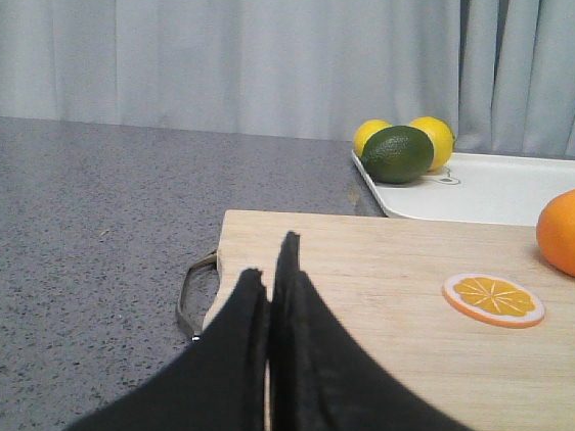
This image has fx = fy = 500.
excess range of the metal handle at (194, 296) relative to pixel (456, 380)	0.08 metres.
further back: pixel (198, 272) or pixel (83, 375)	Pixel (198, 272).
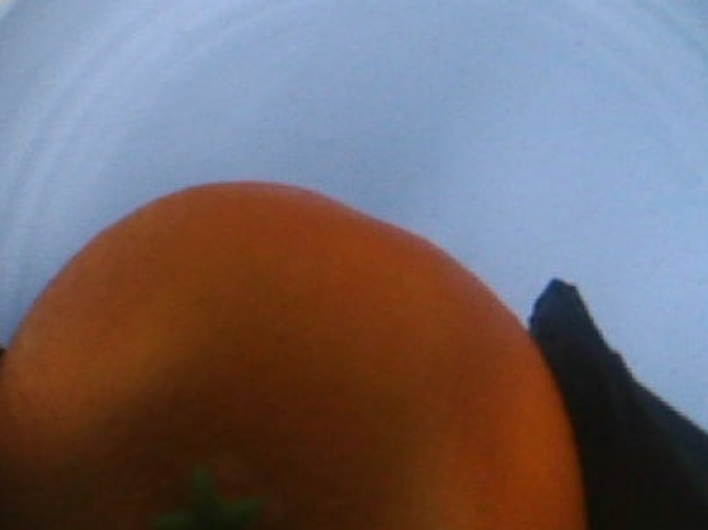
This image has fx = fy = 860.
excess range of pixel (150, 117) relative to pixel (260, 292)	0.12 metres.
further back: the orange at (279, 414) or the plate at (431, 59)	The plate.
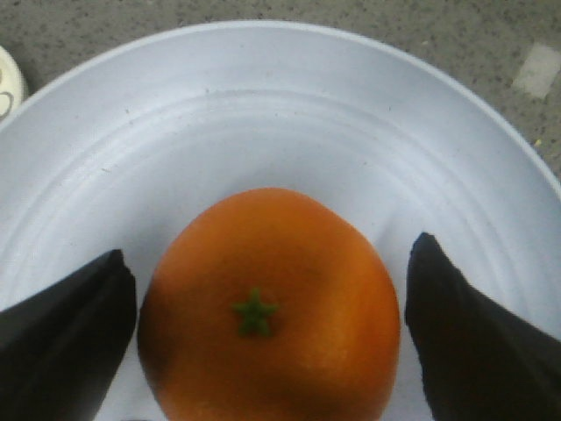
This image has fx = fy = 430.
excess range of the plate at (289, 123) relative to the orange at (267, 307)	0.07 metres.
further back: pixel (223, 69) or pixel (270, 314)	Pixel (223, 69).
